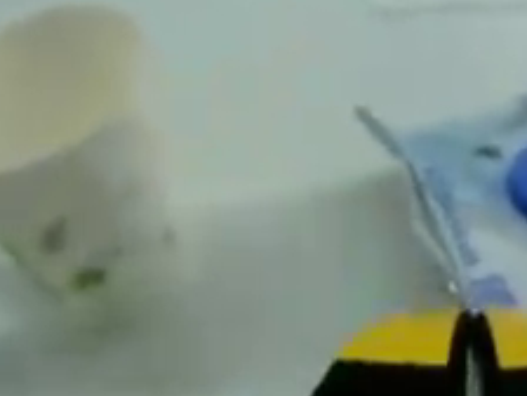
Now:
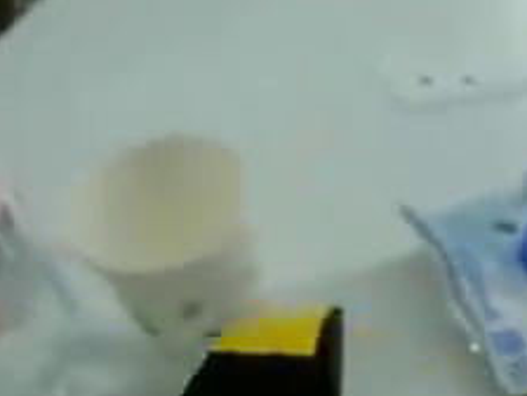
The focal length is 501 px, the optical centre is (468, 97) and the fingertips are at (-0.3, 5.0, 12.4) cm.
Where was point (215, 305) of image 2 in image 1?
[89, 228]
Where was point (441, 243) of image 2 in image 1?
[412, 165]
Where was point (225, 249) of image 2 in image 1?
[77, 146]
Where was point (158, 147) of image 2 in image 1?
[44, 18]
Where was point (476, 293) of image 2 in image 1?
[451, 226]
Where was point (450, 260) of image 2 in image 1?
[422, 184]
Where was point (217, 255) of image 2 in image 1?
[69, 154]
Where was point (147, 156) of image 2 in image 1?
[28, 30]
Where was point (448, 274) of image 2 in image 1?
[420, 200]
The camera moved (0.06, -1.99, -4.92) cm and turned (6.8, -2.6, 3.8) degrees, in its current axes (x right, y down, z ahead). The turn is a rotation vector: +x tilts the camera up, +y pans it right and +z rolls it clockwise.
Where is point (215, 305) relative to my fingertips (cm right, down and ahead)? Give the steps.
Same point in image 1: (89, 228)
Lens distortion: too large to triangulate
Estimated depth: about 13.8 cm
Right of the camera: about -8.3 cm
Down from the camera: about 6.8 cm
From the fingertips = (right, down, depth) - fingertips = (-8.3, 6.8, 13.8) - (-0.3, 5.0, 12.4) = (-8.0, 1.8, 1.4) cm
If I closed now, would that point be between the fingertips? no
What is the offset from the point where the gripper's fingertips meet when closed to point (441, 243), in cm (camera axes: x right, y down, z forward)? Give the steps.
Same point in image 1: (412, 165)
Lens distortion: too large to triangulate
Estimated depth: about 21.3 cm
Right of the camera: about -1.2 cm
Down from the camera: about 6.4 cm
From the fingertips = (right, down, depth) - fingertips = (-1.2, 6.4, 21.3) - (-0.3, 5.0, 12.4) = (-0.9, 1.4, 8.9) cm
If I closed now, would that point be between the fingertips? no
